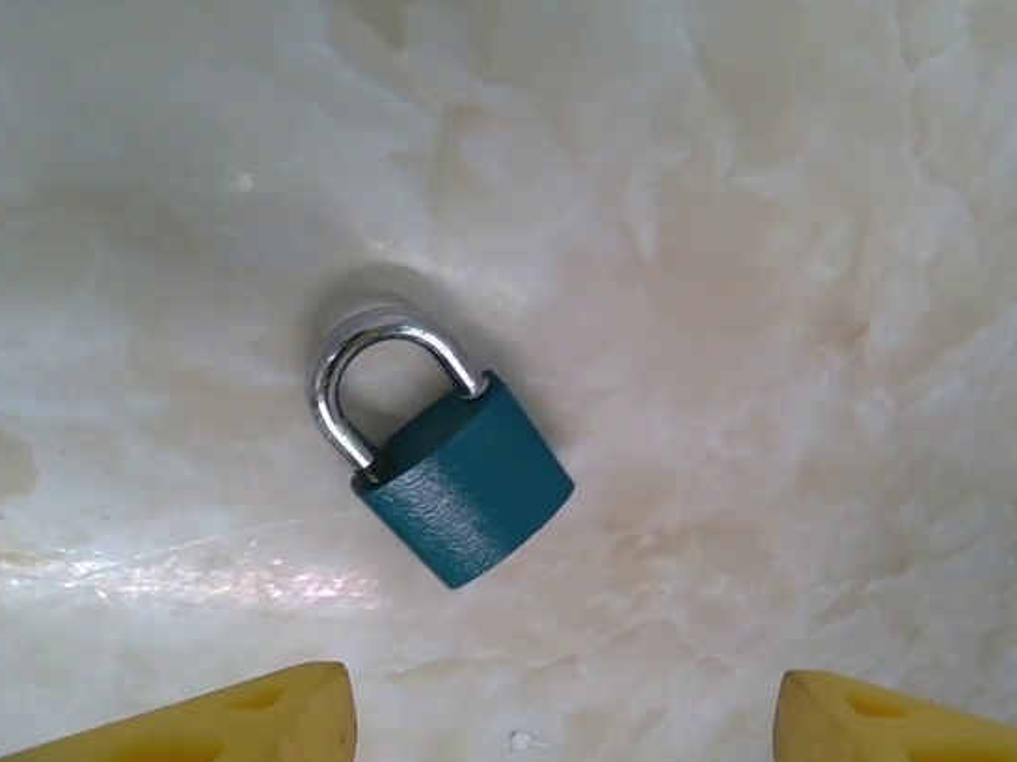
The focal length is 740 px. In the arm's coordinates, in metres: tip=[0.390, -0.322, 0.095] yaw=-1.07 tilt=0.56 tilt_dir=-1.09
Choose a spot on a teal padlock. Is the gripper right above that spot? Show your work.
Teal padlock: pixel (464, 483)
Going straight down, the gripper lands at: (389, 487)
Offset right in the image ≈ 0.015 m
Offset up in the image ≈ -0.001 m
Image right, in the arm's axes = (cos(yaw), sin(yaw)) = (cos(-1.07), sin(-1.07)) = (0.480, -0.877)
Image up, in the arm's axes = (-sin(yaw), cos(yaw)) = (0.877, 0.480)
Move = offset right × image right + offset up × image up = 0.015 × (0.480, -0.877) + (-0.001) × (0.877, 0.480) = (0.006, -0.014) m
New position = tip + move = (0.390, -0.322) + (0.006, -0.014) = (0.396, -0.336) m
Distance to move = √(0.006² + (-0.014)²) = 0.015 m
Lined up (within 0.02 m)? 0.015 < 0.02, so yes
